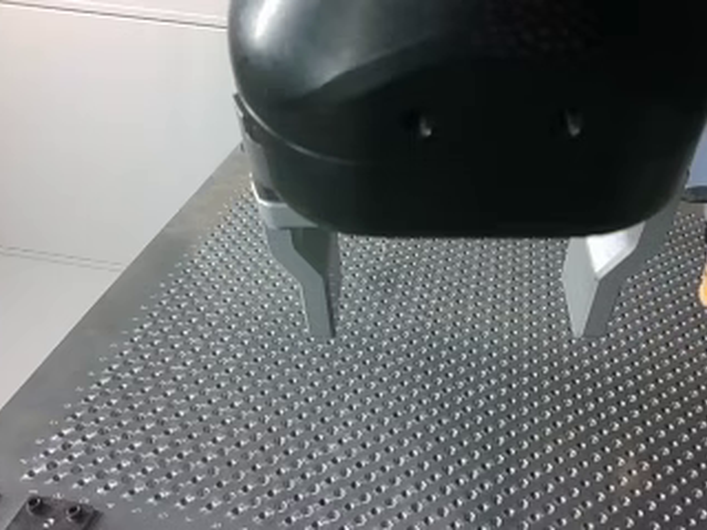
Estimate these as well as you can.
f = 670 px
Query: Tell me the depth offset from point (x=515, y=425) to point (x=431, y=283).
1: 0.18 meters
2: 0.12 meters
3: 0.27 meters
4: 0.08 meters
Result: 1
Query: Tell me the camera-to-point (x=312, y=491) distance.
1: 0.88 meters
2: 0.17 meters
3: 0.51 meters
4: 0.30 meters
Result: 3
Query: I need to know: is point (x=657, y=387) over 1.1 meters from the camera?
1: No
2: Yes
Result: 1
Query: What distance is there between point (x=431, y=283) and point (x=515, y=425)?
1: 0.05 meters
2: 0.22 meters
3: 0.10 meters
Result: 2
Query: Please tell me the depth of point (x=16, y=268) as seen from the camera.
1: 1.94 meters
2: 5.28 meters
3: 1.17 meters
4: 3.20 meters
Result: 1
